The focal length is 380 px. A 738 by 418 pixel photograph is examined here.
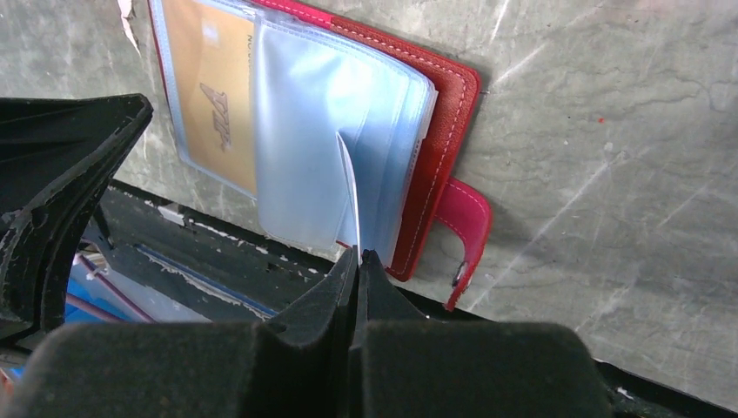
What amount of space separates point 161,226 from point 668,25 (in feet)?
1.08

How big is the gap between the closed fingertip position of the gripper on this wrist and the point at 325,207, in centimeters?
3.5

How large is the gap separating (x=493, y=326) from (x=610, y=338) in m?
0.14

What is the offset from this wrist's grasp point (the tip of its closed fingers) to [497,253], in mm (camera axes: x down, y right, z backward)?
(0, 55, -3)

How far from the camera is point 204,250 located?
283mm

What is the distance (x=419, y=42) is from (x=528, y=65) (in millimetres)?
36

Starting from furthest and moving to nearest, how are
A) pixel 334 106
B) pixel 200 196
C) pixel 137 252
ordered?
pixel 137 252
pixel 200 196
pixel 334 106

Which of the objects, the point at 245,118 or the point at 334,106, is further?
the point at 245,118

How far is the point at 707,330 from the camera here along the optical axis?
0.12 meters

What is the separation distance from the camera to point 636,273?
127 millimetres

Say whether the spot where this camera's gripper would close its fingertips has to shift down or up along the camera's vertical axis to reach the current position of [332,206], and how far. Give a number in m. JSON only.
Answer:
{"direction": "up", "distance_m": 0.019}

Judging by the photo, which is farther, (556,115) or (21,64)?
(21,64)

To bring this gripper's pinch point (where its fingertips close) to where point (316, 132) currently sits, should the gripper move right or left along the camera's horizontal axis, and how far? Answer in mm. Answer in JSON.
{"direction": "left", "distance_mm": 18}

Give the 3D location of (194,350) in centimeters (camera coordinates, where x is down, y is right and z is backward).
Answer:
(1.2, -1.5, -3.1)

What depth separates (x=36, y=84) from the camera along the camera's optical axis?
0.29m

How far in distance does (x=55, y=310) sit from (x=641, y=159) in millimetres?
231

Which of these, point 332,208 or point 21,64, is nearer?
point 332,208

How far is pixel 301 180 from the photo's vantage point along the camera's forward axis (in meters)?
0.17

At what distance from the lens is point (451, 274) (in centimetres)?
17.0

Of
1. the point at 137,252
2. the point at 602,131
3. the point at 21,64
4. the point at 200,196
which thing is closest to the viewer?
the point at 602,131

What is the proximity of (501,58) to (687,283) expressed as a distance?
0.306ft

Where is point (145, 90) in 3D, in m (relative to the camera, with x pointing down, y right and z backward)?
(-0.068, -0.134, -0.218)

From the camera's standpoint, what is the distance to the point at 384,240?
0.16 metres

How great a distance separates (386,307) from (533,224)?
7.7cm

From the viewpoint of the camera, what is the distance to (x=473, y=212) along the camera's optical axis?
0.14m

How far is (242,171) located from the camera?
19.1cm

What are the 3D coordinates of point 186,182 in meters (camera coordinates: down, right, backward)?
(-0.016, -0.125, -0.248)
